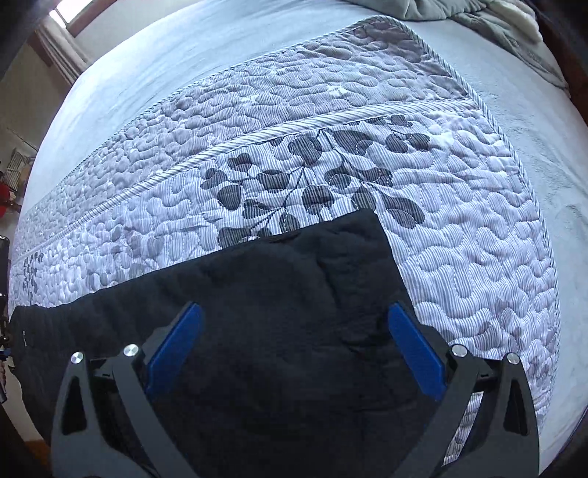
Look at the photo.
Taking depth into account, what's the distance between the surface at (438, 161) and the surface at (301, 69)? ~6.9 inches
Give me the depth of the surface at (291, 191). ~6.2 inches
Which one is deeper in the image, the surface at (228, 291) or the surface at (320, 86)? The surface at (320, 86)
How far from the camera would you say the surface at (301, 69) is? ~7.8 inches
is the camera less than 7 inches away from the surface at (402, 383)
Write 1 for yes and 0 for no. 1
